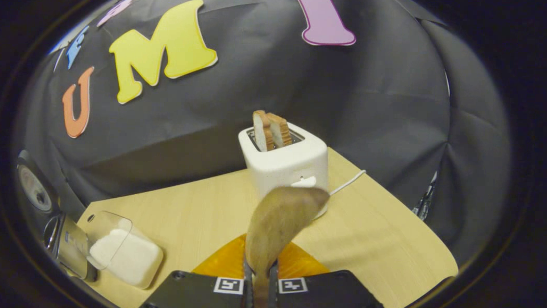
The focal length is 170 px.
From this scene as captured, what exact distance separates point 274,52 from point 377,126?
15.43 inches

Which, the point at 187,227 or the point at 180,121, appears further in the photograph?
the point at 180,121

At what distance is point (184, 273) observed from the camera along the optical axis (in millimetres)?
58

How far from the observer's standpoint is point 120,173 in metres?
0.453

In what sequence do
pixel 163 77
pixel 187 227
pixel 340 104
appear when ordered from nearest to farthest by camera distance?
pixel 187 227
pixel 163 77
pixel 340 104

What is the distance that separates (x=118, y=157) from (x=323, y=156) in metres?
0.643

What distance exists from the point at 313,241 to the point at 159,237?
33.1cm

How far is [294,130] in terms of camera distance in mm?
327

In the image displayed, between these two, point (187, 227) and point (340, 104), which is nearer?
point (187, 227)

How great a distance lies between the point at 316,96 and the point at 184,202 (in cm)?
49.2

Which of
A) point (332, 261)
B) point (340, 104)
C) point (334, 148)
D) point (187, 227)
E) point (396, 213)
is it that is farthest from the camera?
point (334, 148)

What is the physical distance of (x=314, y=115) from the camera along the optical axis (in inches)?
19.13

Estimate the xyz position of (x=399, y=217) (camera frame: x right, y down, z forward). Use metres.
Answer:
(0.248, 0.126, 0.243)

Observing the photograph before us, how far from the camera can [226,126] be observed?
1.460ft

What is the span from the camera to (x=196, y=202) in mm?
396

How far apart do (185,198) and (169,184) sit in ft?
0.528

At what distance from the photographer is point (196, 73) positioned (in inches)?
14.31

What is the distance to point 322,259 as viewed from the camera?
0.687ft

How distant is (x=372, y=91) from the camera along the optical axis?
0.431 m

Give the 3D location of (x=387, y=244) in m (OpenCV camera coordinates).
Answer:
(0.197, 0.159, 0.199)

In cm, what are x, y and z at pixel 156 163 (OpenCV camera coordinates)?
(-37.9, 2.5, 46.7)

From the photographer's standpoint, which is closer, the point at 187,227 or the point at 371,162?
the point at 187,227

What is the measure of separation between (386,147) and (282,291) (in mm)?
586
